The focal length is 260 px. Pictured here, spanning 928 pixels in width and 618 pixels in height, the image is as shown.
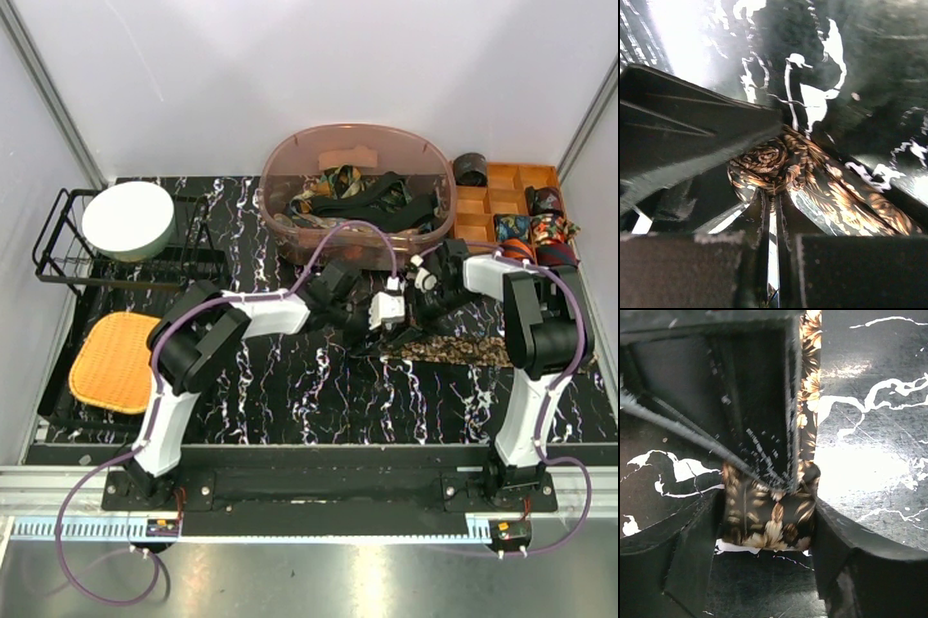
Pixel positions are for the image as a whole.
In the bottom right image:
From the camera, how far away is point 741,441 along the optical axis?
0.104 meters

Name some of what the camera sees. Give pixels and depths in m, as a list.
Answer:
- roll (771, 529): 0.121 m
- flat strip (809, 384): 0.155 m

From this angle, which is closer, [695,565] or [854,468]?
[695,565]

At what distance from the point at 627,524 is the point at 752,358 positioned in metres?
0.128

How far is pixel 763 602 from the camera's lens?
0.148m

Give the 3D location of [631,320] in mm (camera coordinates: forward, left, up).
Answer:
(56, 32, 32)

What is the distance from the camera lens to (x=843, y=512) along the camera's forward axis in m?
0.155

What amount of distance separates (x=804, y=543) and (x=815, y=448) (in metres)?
0.059

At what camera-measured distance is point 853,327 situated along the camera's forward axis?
0.165 metres

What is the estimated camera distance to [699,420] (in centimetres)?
9.9

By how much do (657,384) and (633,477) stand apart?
0.085 m

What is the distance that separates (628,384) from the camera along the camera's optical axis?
8.4 cm

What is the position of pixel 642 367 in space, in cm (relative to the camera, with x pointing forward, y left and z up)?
(8.4, 4.4, 3.2)

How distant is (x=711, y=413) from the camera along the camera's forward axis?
0.096 metres

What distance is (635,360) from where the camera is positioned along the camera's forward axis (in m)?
0.082

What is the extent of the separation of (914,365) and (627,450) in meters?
0.186

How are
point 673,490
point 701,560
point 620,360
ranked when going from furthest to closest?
point 673,490
point 701,560
point 620,360

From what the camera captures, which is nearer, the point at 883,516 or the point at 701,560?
the point at 701,560
